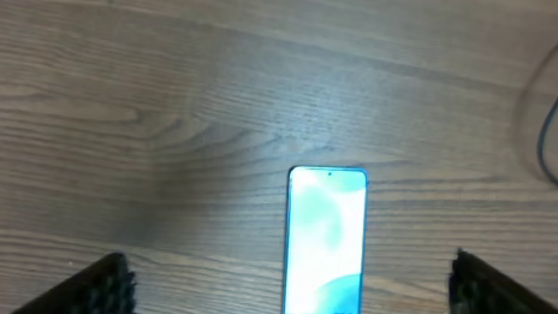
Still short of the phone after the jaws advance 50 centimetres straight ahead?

no

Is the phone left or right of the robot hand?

right

